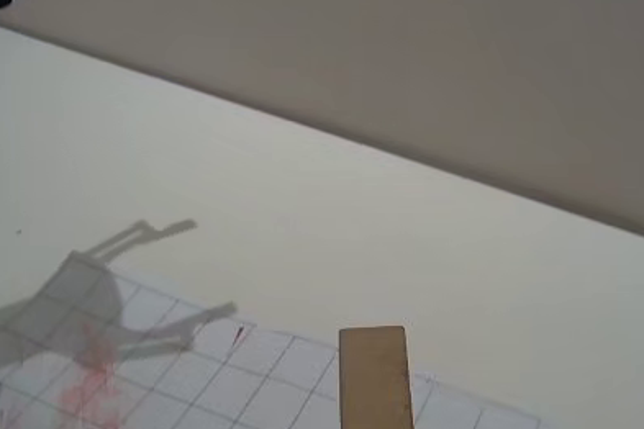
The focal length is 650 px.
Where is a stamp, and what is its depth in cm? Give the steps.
Position in the image: (377, 411)
Endpoints: (341, 428), (413, 424)
Size in pixels = √((413 − 341)² + (428 − 424)²) = 72 px
Actual size ≈ 1.8 cm
Depth = focal length × actual size / size in pixels = 650 × 1.8 / 72 = 16.2 cm
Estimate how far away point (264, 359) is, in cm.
30.3
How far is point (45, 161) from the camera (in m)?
0.41
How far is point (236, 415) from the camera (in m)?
0.28
